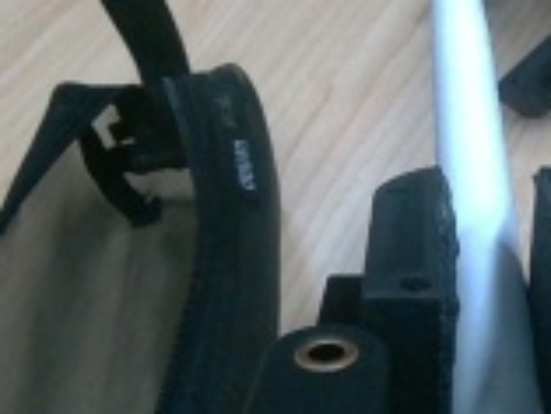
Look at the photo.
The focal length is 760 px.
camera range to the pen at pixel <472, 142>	14.8 cm
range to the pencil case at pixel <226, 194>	20.0 cm
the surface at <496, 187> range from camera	13.3 cm
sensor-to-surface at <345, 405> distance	6.7 cm
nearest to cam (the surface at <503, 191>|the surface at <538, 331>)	The surface at <538, 331>
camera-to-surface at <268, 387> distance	7.0 cm
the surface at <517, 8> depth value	33.3 cm
